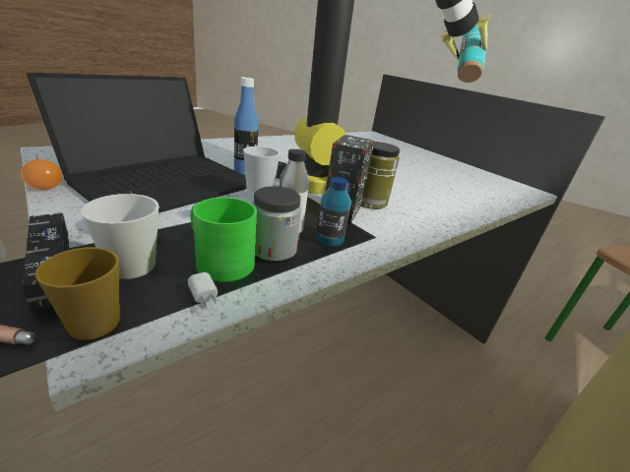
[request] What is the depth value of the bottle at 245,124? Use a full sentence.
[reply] In camera coordinates, the bottle at 245,124 has a depth of 820 millimeters.
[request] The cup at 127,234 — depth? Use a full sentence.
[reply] The camera is separated from the cup at 127,234 by 428 millimeters.
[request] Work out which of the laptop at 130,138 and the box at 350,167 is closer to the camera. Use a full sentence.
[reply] In this photo, of the laptop at 130,138 and the box at 350,167, the one closer to the camera is the box.
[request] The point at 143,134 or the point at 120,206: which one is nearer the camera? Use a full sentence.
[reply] Measured from the camera, the closer of the point at 143,134 and the point at 120,206 is the point at 120,206.
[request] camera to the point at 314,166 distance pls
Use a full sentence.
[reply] The distance between the lens and the point at 314,166 is 826 millimeters.
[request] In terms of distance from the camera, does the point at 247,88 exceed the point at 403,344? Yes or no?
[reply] no
